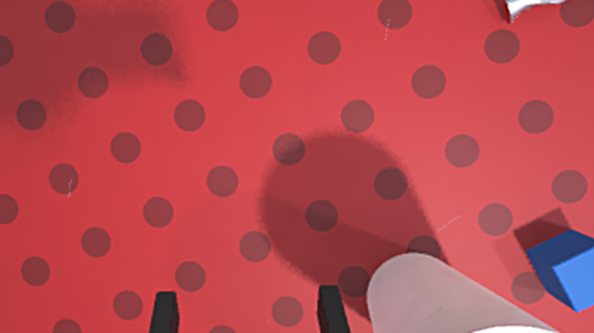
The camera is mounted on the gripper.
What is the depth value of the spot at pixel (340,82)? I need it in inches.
9.3 in.
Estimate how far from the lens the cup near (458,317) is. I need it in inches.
6.4 in.
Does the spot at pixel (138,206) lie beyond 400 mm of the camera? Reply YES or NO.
NO.
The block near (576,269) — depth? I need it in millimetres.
231 mm.
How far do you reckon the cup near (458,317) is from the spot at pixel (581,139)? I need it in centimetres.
14.1 cm.
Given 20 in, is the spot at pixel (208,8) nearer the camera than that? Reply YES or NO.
YES.
